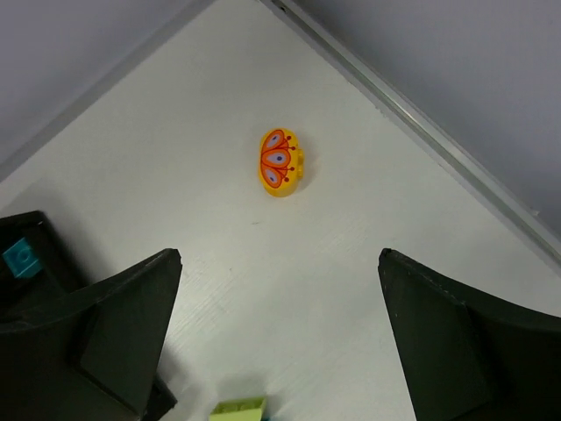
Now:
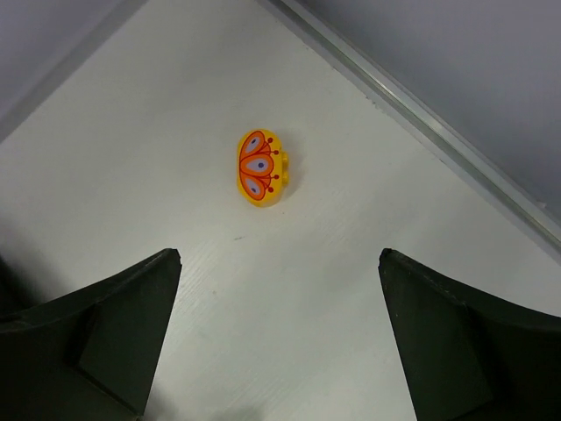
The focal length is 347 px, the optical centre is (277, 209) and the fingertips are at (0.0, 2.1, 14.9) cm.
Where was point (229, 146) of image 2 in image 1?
[253, 142]
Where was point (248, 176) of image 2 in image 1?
[268, 167]
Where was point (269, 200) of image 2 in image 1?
[285, 189]
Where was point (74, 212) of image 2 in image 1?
[118, 199]
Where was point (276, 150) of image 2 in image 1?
[293, 146]
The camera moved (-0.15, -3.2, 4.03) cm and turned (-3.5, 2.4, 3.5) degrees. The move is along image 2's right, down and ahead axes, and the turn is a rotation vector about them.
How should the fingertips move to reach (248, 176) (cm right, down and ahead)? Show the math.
In image 1: (268, 167)
Lens distortion: small
Corrected for the turn = (268, 167) rotated by (3.5, -2.4, -3.5) degrees = (250, 146)
Parallax in y = 146 − 176 = -30 px
Pixels from centre = 146 − 209 = -63 px
Depth = (focal length × move down − pixels from centre × move ahead) ÷ parallax = (347 × (-3.2) − (-63) × 4.03) ÷ (-30) = (-1110.4 − (-253.89)) ÷ (-30) = -856.51 ÷ (-30) = 28.6 cm
Right of the camera = (x − centre x) × depth ÷ focal length = (248 − 277) × 28.6 ÷ 347 = -2.4 cm
Down from the camera = (y − centre y) × depth ÷ focal length = (176 − 209) × 28.6 ÷ 347 = -2.7 cm
From the fingertips = (right, down, depth) − fingertips = (-2.4, -2.7, 28.6) − (0.0, 2.1, 14.9) = (-2.4, -4.8, 13.7) cm
Would the fingertips close on that exact spot? no
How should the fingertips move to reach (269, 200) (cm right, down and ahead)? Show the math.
In image 1: (285, 189)
Lens distortion: small
Corrected for the turn = (285, 189) rotated by (3.5, -2.4, -3.5) degrees = (269, 168)
Parallax in y = 168 − 200 = -32 px
Pixels from centre = 168 − 209 = -41 px
Depth = (focal length × move down − pixels from centre × move ahead) ÷ parallax = (347 × (-3.2) − (-41) × 4.03) ÷ (-32) = (-1110.4 − (-165.23)) ÷ (-32) = -945.17 ÷ (-32) = 29.5 cm
Right of the camera = (x − centre x) × depth ÷ focal length = (269 − 277) × 29.5 ÷ 347 = -0.7 cm
Down from the camera = (y − centre y) × depth ÷ focal length = (200 − 209) × 29.5 ÷ 347 = -0.8 cm
From the fingertips = (right, down, depth) − fingertips = (-0.7, -0.8, 29.5) − (0.0, 2.1, 14.9) = (-0.7, -2.9, 14.6) cm
Would the fingertips close on that exact spot? no
